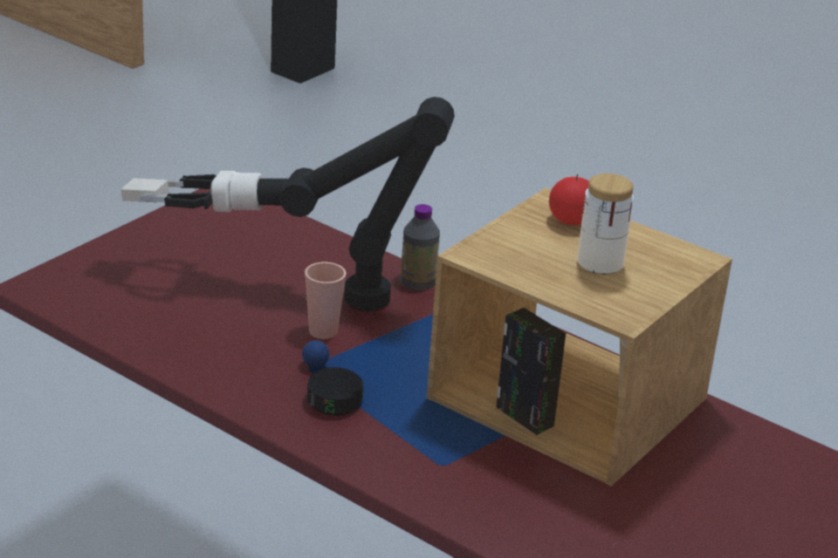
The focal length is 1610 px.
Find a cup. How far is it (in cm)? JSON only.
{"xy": [324, 298], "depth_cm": 255.2}
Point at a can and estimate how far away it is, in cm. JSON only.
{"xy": [335, 391], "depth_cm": 241.5}
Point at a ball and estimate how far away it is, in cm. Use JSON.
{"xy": [315, 354], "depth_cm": 250.0}
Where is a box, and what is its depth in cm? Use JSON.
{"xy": [530, 370], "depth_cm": 235.9}
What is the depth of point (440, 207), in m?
4.64
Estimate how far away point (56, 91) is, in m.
5.16
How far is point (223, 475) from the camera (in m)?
3.52
